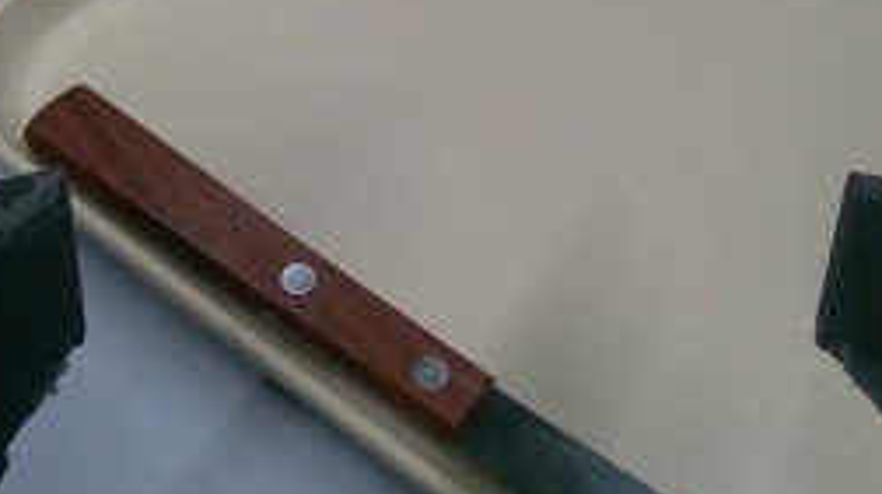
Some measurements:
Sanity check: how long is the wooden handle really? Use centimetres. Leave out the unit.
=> 9.7
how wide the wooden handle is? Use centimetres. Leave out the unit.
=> 1.5
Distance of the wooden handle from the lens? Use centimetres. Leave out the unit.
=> 14.0
